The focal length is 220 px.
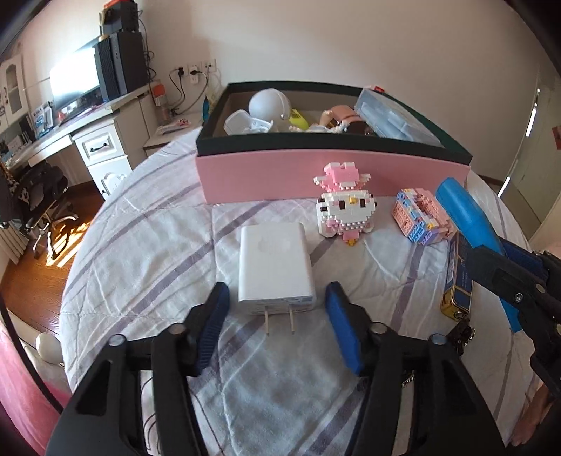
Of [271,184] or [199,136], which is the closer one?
[199,136]

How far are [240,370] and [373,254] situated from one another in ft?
0.376

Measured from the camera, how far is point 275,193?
17.4cm

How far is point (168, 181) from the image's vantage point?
0.195 m

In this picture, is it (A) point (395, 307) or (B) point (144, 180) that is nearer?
(A) point (395, 307)

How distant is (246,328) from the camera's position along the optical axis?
0.107 meters

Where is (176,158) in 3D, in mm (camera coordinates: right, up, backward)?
(-118, 85, -226)

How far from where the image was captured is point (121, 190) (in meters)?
0.190

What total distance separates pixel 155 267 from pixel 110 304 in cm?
4.4

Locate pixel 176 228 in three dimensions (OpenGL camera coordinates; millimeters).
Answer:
(-76, 1, -153)

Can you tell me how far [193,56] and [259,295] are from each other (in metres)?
1.387

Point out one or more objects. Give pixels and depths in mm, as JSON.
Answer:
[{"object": "white charger", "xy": [274, 263], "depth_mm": 112}]

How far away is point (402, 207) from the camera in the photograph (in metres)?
0.151

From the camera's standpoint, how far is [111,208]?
0.562 feet

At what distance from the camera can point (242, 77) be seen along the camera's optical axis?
3.385 ft

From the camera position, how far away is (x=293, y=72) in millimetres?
1025

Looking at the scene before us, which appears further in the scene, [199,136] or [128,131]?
[128,131]

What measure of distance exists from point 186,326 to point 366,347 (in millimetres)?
69
